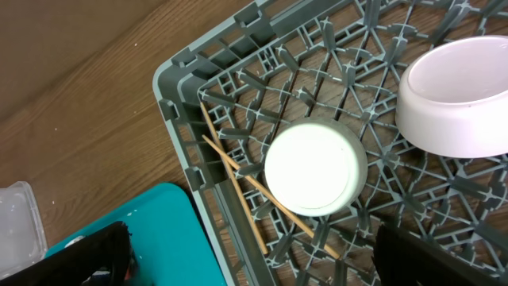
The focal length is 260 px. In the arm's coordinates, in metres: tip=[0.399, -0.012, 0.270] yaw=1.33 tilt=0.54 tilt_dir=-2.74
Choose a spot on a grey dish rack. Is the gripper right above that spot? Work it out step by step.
Grey dish rack: at (307, 58)
Where the gripper would land: (311, 176)
Error right in the picture: about -0.017 m
Error up in the picture: about 0.150 m
Picture right, in the arm's axes = (cos(yaw), sin(yaw)) = (cos(1.33), sin(1.33)) = (0.238, 0.971)
Picture up, in the arm's axes = (-sin(yaw), cos(yaw)) = (-0.971, 0.238)
Move = error right * picture right + error up * picture up = -0.017 * (0.238, 0.971) + 0.150 * (-0.971, 0.238) = (-0.150, 0.019) m
Target = tip + move = (0.399, -0.012) + (-0.150, 0.019) = (0.249, 0.007) m
Length of the move = sqrt((-0.150)^2 + 0.019^2) = 0.151 m
Lined up (within 0.02 m)? 0.151 >= 0.02, so no
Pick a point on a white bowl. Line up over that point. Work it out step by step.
White bowl: at (452, 100)
Where the gripper would land: (311, 176)
Error right in the picture: about 0.115 m
Error up in the picture: about 0.069 m
Picture right, in the arm's axes = (cos(yaw), sin(yaw)) = (cos(1.33), sin(1.33)) = (0.238, 0.971)
Picture up, in the arm's axes = (-sin(yaw), cos(yaw)) = (-0.971, 0.238)
Move = error right * picture right + error up * picture up = 0.115 * (0.238, 0.971) + 0.069 * (-0.971, 0.238) = (-0.040, 0.128) m
Target = tip + move = (0.399, -0.012) + (-0.040, 0.128) = (0.359, 0.116) m
Length of the move = sqrt((-0.040)^2 + 0.128^2) = 0.134 m
Lined up before moving (within 0.02 m)? 0.134 >= 0.02, so no
